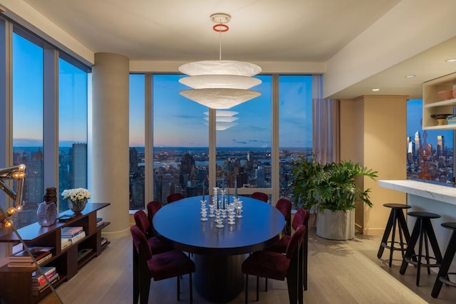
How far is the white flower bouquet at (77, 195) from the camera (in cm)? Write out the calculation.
Endpoints: (61, 196), (90, 192)
True size ≈ 36.0 cm
Size in pixels = √((90 − 61)² + (196 − 192)²) = 29 px
Focal length ≈ 300 px
Distance = focal length × true size / size in pixels = 300 × 36.0 / 29 = 372.4 cm
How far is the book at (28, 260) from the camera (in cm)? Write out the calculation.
Endpoints: (7, 263), (51, 256)
True size ≈ 39.2 cm
Size in pixels = √((51 − 7)² + (263 − 256)²) = 45 px
Distance = focal length × true size / size in pixels = 300 × 39.2 / 45 = 261.3 cm
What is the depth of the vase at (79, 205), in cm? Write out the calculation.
Endpoints: (67, 201), (87, 201)
True size ≈ 25.1 cm
Size in pixels = 87 − 67 = 20 px
Distance = focal length × true size / size in pixels = 300 × 25.1 / 20 = 376.5 cm
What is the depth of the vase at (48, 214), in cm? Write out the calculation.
Endpoints: (45, 201), (45, 226)
True size ≈ 27.8 cm
Size in pixels = 226 − 201 = 25 px
Distance = focal length × true size / size in pixels = 300 × 27.8 / 25 = 333.6 cm
